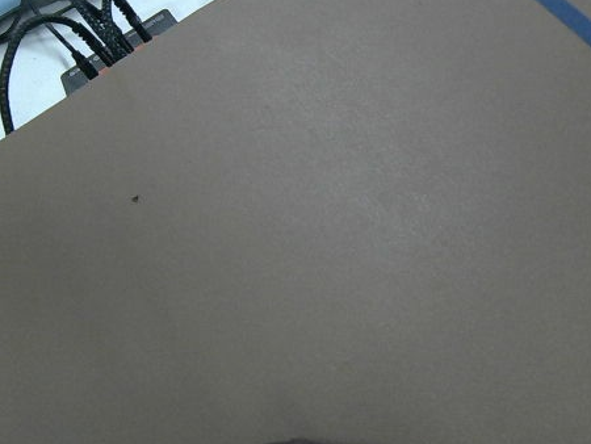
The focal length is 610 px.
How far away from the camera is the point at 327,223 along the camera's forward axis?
0.874 ft

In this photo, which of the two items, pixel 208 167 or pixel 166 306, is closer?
pixel 166 306

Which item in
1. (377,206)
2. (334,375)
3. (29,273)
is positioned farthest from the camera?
(29,273)

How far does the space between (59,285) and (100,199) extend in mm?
45

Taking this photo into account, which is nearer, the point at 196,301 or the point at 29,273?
the point at 196,301

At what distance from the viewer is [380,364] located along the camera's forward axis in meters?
0.237

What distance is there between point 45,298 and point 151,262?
5.2 cm

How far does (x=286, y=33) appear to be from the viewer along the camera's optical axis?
1.027ft

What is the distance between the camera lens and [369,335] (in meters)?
0.243

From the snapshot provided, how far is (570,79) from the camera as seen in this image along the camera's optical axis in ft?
0.870

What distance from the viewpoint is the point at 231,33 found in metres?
0.322

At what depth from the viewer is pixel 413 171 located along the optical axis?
0.266m

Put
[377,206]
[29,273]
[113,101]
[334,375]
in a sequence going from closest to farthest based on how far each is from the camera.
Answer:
1. [334,375]
2. [377,206]
3. [29,273]
4. [113,101]

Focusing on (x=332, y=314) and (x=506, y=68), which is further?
(x=506, y=68)

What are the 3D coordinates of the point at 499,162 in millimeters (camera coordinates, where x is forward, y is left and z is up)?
(258, -88, 26)

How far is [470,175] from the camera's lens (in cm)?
25.9

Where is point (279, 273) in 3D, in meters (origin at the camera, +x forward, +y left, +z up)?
(0.263, 0.007, -0.022)

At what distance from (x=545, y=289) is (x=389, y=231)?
0.218 feet

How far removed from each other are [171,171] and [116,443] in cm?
12.3

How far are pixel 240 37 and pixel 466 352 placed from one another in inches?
7.71

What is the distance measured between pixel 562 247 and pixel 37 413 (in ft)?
0.746

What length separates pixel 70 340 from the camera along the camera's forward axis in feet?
0.896

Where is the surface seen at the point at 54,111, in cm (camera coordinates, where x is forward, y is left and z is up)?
(32.8, 12.8, 5.9)
